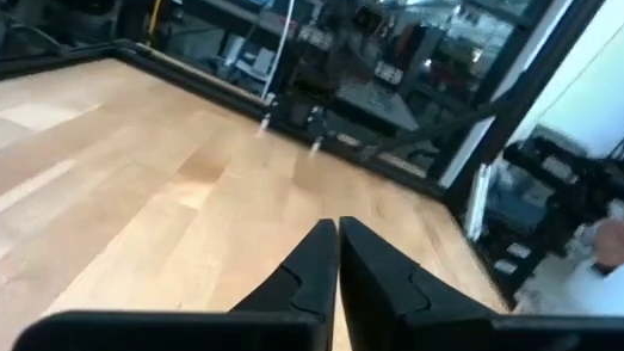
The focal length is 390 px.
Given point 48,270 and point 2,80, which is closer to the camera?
point 48,270

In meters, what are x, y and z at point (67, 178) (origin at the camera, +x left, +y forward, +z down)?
(0.218, 0.336, 0.003)

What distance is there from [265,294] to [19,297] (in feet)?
0.789

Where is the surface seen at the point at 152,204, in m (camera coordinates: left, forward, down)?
(0.151, 0.359, 0.027)

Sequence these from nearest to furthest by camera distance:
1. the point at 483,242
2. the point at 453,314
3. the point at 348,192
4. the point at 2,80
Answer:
the point at 453,314
the point at 2,80
the point at 348,192
the point at 483,242

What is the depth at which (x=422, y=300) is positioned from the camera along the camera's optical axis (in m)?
0.061

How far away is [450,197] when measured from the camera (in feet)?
2.600

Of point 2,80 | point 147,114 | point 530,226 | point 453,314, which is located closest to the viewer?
point 453,314

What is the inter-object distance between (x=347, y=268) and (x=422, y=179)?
2.376ft

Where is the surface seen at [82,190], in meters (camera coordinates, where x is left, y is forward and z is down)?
(0.201, 0.332, 0.013)

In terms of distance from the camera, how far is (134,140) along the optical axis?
442mm

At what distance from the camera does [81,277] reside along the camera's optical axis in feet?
0.850

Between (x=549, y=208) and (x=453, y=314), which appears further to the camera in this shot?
(x=549, y=208)

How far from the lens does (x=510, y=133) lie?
73.4cm

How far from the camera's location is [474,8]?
242.9 cm

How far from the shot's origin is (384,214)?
0.587 meters

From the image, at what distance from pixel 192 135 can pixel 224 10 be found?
913mm

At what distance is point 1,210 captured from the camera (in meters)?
0.274

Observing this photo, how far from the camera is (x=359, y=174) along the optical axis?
2.250 ft

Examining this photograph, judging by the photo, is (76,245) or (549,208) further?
(549,208)

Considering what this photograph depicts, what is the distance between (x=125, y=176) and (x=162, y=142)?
0.102 m

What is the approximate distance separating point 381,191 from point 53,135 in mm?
480

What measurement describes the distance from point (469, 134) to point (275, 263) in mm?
550
